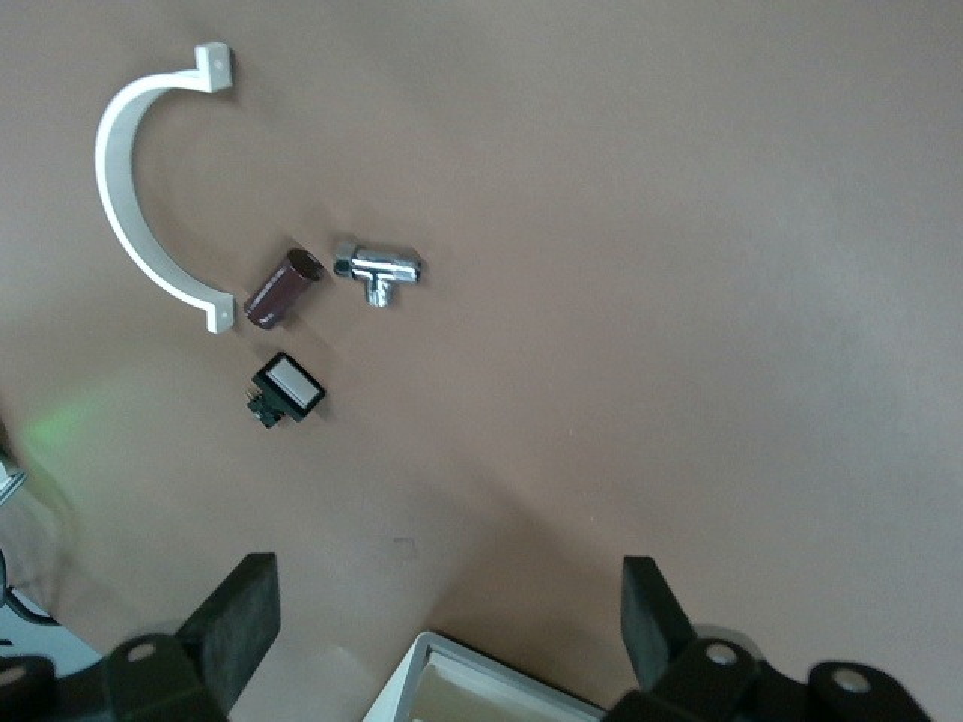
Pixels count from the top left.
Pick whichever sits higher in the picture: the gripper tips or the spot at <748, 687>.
the gripper tips
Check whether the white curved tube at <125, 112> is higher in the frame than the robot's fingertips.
yes
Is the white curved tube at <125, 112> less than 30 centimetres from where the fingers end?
no
